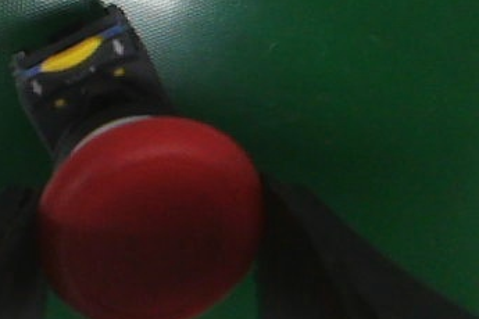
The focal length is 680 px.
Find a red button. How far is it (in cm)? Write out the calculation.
Pixel: (152, 219)
Edge pixels: (40, 222), (261, 222)
Size in pixels = 261 - 40 = 221 px
Actual size: about 3.8 cm
Depth = focal length * actual size / size in pixels = 680 * 3.8 / 221 = 11.7 cm
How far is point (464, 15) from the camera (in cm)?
21.1
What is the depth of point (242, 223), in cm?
11.9
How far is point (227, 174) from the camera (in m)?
0.116
